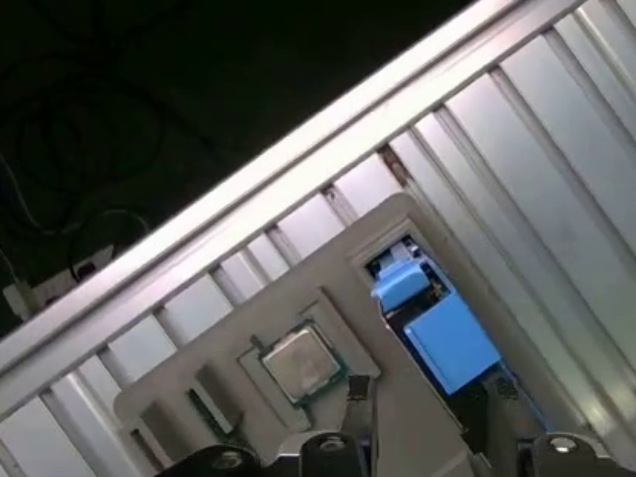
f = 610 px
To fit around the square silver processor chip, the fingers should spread 1.3 inches.
